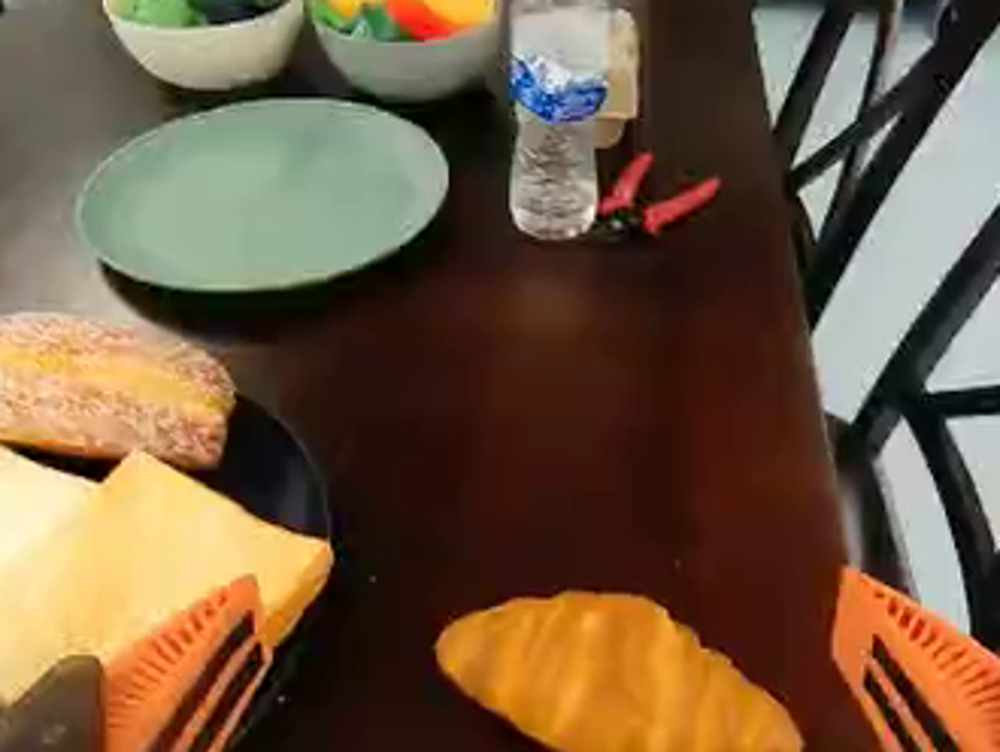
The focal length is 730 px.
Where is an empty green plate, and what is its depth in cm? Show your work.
Position in the image: (268, 195)
Endpoints: (77, 195), (443, 195)
Size in pixels = 443 - 77 = 366 px
True size: about 25.1 cm
Distance from the camera = focal length * true size / size in pixels = 730 * 25.1 / 366 = 50.1 cm
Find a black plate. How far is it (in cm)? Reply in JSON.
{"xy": [298, 483], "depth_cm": 35.0}
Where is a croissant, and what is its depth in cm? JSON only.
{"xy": [619, 689], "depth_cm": 25.9}
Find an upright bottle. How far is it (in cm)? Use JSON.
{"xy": [559, 80], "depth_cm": 42.1}
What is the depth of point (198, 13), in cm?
59.1
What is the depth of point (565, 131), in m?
0.447
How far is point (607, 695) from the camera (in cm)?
25.8
